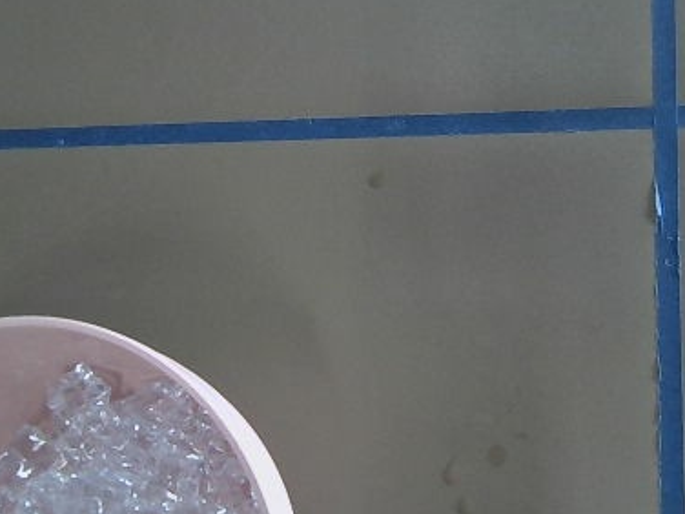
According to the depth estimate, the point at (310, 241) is 40 centimetres from the camera.
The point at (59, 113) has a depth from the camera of 44 centimetres.
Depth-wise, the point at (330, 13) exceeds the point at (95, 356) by 7 centimetres.
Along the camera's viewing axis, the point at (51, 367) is 36 centimetres out.
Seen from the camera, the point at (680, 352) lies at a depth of 35 centimetres.
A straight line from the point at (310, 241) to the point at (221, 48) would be 11 centimetres long.
